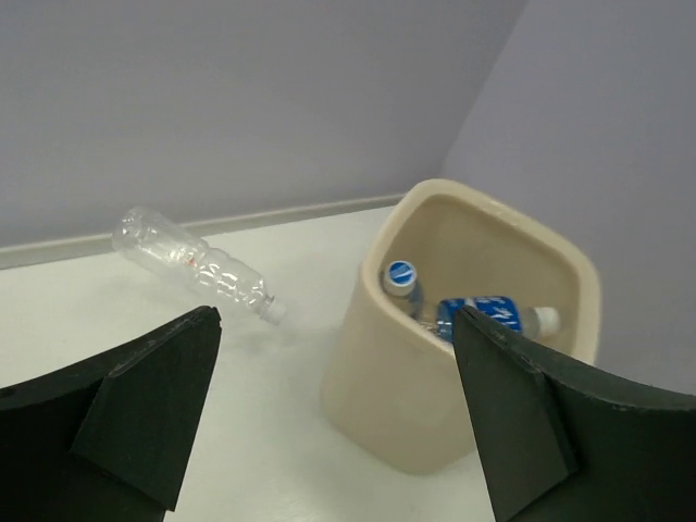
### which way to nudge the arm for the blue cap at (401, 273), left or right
Right

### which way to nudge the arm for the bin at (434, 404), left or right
Right

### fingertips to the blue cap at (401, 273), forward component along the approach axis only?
16.8 cm

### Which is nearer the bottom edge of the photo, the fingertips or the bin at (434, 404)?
The bin at (434, 404)

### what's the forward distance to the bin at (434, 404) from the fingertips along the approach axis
5.1 cm

